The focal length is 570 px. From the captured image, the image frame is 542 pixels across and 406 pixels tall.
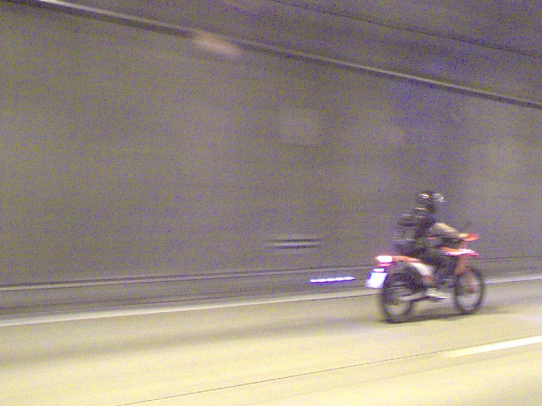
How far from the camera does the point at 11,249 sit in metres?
8.44

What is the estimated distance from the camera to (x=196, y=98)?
10231mm

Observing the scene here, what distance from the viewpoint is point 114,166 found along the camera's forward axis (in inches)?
369

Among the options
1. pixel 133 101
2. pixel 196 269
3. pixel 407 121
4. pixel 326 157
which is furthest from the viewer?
pixel 407 121

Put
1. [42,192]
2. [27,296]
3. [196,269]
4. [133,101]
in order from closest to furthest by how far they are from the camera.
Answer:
[27,296], [42,192], [133,101], [196,269]

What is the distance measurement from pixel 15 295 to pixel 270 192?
5.07 metres

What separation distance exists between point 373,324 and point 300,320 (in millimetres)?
1055

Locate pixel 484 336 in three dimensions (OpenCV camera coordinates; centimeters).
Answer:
(252, 153, 698)

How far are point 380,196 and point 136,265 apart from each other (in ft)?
19.4

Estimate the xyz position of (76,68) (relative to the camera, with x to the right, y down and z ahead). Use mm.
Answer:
(-3164, -2100, 9022)

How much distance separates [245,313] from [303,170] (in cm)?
444

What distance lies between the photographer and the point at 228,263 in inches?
420

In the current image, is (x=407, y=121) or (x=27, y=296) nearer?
(x=27, y=296)

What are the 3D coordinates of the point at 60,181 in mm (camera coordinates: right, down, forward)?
(-3356, -335, 8838)

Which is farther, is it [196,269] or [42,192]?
[196,269]

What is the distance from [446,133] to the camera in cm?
1430

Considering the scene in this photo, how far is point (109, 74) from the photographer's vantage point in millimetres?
9292

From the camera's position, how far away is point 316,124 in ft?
38.9

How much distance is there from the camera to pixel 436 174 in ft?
46.3

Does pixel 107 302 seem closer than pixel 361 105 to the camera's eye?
Yes

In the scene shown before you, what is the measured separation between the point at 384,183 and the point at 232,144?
412 centimetres

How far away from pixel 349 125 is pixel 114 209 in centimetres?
552

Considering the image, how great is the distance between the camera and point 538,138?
16.5 m
